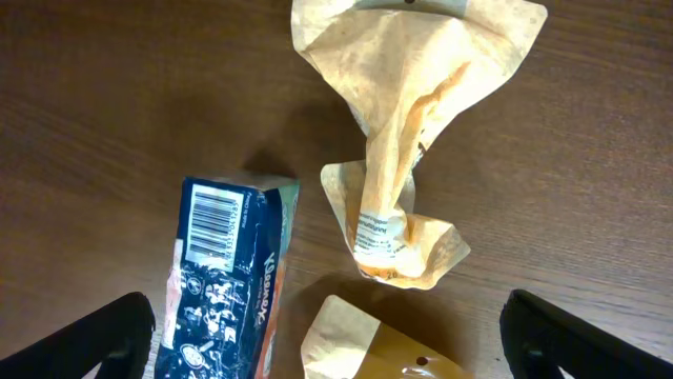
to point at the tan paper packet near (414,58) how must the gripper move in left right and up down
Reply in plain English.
It needs 4.4 cm to the right and 5.5 cm up.

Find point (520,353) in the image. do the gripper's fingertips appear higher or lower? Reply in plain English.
The gripper's fingertips are higher in the image.

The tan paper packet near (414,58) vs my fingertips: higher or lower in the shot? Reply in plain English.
The tan paper packet near (414,58) is higher in the shot.

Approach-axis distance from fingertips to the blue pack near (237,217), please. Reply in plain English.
9.2 cm ahead.

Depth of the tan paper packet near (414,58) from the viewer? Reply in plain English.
Close to 18.9 cm.

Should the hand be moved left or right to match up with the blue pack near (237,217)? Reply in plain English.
From what I can see, left.

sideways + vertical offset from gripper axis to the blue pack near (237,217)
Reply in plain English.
In the gripper's own frame, pointing the fingers straight at the blue pack near (237,217) calls for a shift of 5.5 cm to the left and 2.4 cm down.

